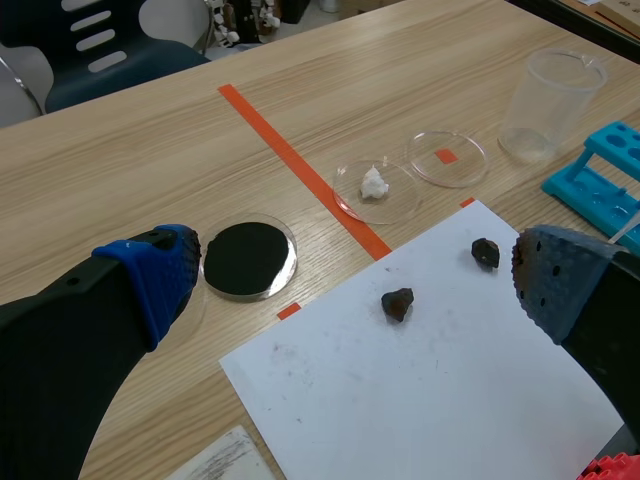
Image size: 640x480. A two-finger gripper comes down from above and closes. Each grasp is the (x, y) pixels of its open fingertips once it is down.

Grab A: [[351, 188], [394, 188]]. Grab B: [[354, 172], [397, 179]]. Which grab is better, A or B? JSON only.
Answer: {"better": "A", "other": "slips"}

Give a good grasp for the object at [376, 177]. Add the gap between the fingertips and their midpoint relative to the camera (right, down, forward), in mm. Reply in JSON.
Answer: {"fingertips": [[351, 183], [396, 190]], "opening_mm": 47, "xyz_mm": [53, -63, 411]}

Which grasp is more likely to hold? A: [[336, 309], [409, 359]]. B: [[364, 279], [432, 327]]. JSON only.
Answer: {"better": "B", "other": "misses"}

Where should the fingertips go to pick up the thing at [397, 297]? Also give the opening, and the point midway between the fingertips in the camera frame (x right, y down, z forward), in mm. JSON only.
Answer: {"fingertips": [[363, 308], [431, 305]], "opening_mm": 58, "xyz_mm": [62, 50, 329]}

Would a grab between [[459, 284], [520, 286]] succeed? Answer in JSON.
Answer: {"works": false, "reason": "misses"}

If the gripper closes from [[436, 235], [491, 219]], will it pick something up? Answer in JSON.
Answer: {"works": false, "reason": "misses"}

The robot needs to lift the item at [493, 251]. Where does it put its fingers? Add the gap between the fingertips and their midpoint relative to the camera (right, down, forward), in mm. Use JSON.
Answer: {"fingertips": [[460, 256], [504, 256]], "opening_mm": 42, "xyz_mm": [148, 8, 363]}

